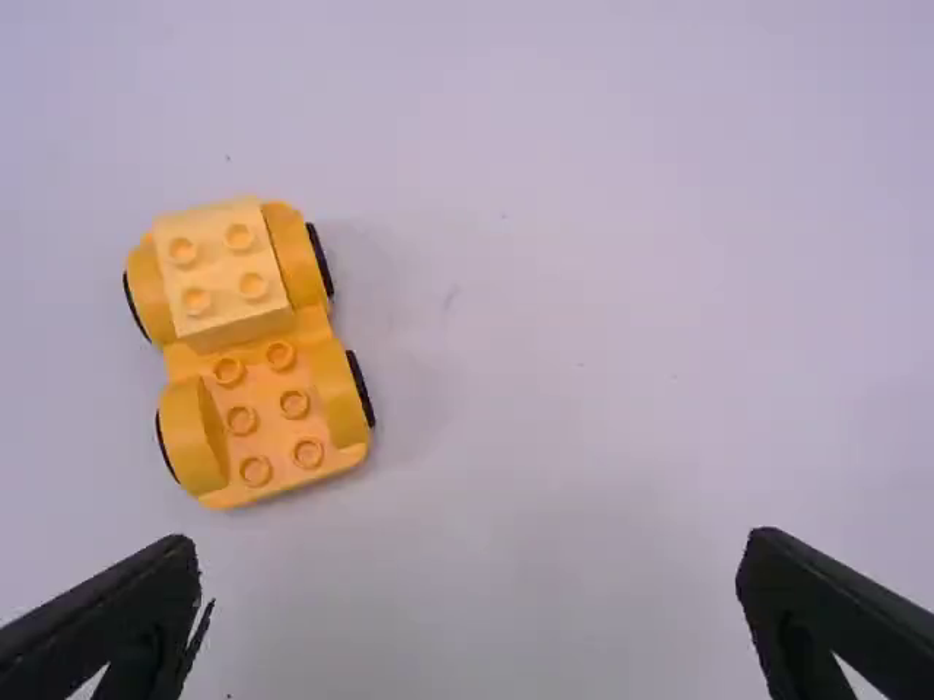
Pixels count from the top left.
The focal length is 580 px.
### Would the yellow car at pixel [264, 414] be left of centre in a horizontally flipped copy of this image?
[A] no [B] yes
A

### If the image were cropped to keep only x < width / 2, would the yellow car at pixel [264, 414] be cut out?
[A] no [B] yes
A

